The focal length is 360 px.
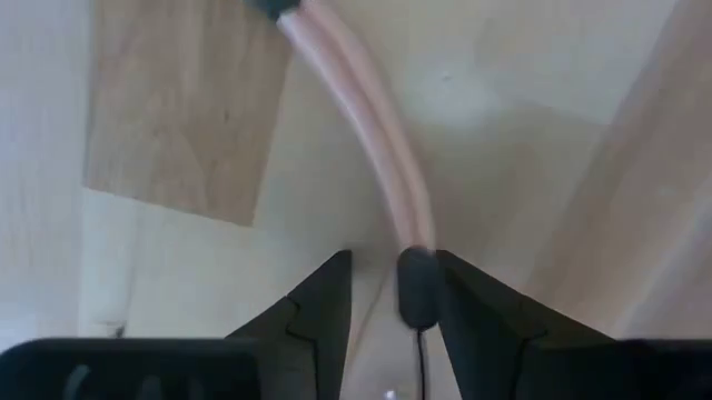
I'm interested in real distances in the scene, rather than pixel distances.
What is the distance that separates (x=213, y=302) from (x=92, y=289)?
0.119 feet

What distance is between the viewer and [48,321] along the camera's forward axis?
0.373 feet

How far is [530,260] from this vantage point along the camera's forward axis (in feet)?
0.375

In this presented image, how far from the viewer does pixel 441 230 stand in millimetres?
109

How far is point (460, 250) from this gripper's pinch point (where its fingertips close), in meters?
0.022

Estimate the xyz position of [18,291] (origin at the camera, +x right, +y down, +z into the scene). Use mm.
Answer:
(-103, 27, 109)

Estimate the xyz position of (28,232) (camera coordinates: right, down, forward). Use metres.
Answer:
(-0.094, 0.009, 0.102)

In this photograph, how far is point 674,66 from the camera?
94mm

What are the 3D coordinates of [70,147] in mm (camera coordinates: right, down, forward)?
(-76, -15, 94)

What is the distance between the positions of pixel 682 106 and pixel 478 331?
0.287 ft

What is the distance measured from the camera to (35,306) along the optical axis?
4.38 inches

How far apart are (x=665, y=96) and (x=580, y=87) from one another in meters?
0.025

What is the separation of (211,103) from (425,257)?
0.072 metres

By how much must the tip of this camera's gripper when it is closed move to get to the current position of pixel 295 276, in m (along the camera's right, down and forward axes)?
(-0.030, 0.004, 0.003)

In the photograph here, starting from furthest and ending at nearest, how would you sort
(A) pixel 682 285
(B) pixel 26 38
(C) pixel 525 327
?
(A) pixel 682 285 > (B) pixel 26 38 > (C) pixel 525 327

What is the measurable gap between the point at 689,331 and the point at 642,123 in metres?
0.085

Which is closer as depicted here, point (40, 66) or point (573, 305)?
point (40, 66)

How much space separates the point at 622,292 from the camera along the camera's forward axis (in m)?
0.121

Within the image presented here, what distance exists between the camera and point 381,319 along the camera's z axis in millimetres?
120

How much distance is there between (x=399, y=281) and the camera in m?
0.110

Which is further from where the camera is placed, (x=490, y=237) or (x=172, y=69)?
(x=490, y=237)

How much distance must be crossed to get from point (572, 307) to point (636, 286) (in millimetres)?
22

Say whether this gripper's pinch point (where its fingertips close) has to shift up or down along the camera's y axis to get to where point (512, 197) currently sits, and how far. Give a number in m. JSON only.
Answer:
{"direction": "up", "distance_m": 0.020}

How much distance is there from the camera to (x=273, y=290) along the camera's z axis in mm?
114

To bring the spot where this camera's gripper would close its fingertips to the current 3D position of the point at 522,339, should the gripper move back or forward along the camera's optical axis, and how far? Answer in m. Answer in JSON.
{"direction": "back", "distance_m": 0.051}

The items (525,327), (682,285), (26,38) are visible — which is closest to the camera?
(525,327)
